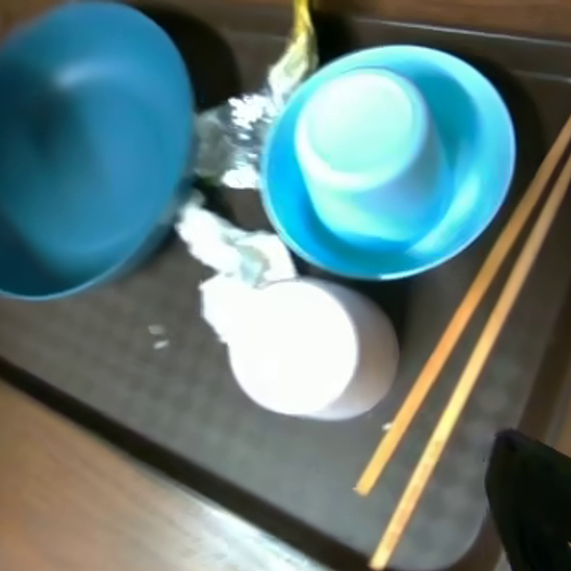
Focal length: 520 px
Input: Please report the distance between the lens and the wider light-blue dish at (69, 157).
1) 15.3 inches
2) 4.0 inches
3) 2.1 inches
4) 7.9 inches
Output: 1
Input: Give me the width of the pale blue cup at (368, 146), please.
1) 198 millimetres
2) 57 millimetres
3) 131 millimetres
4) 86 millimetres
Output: 2
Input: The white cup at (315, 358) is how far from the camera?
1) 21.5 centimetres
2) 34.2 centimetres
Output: 1
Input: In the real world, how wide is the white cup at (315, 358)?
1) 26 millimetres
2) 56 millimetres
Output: 2
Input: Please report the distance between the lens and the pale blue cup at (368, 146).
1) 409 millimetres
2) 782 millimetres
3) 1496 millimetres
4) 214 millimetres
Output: 4
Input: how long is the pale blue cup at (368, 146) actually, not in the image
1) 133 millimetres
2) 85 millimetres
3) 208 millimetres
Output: 2
